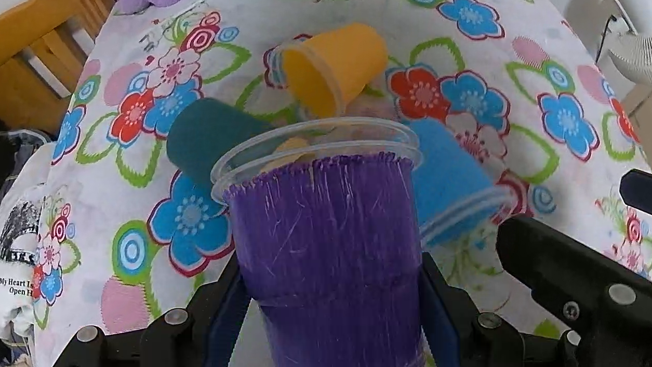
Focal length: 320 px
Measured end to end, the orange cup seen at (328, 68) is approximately 9.0 centimeters.
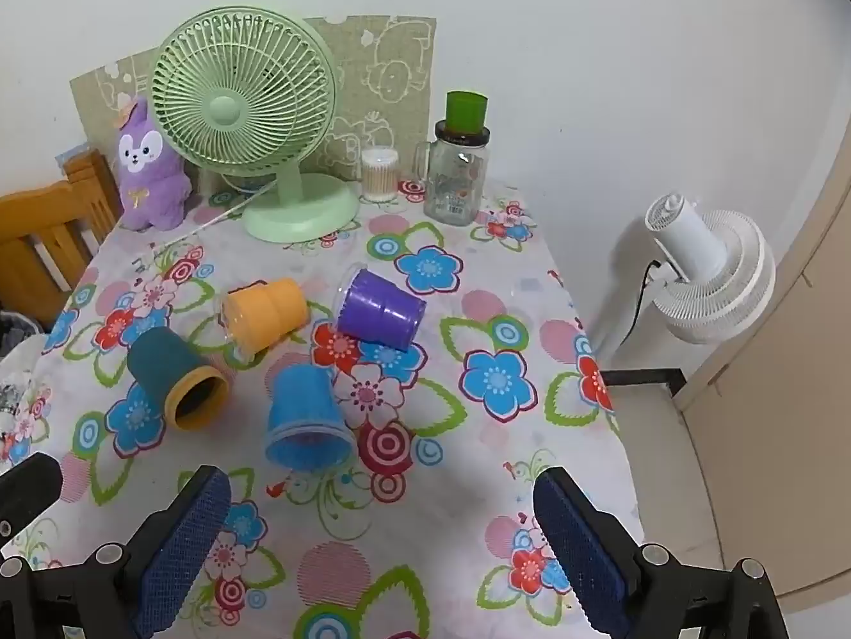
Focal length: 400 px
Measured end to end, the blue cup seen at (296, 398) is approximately 9.4 centimeters.
